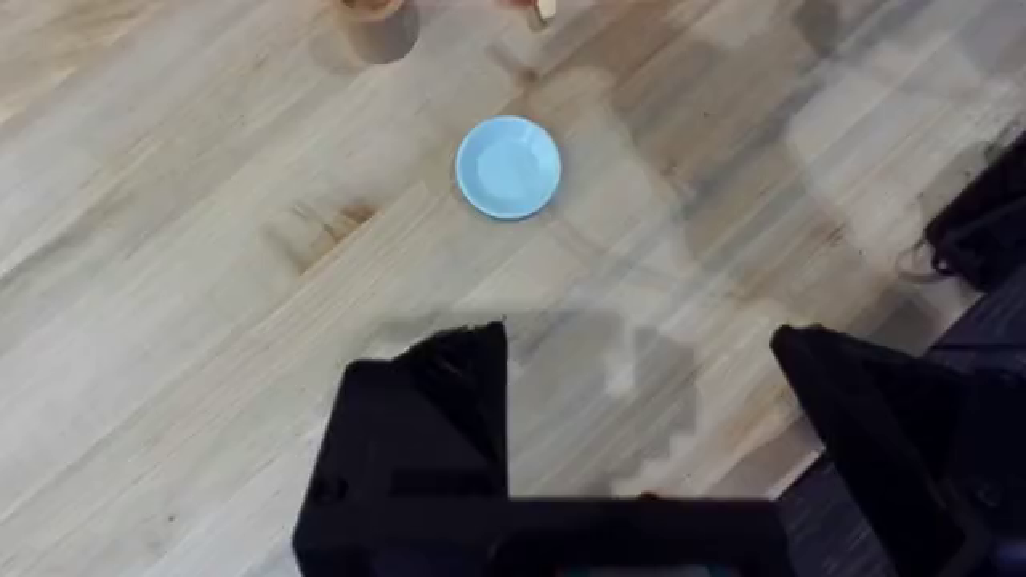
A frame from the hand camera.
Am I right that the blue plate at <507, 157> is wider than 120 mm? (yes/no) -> No.
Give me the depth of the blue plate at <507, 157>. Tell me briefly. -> The range from the camera to the blue plate at <507, 157> is 44.6 cm.
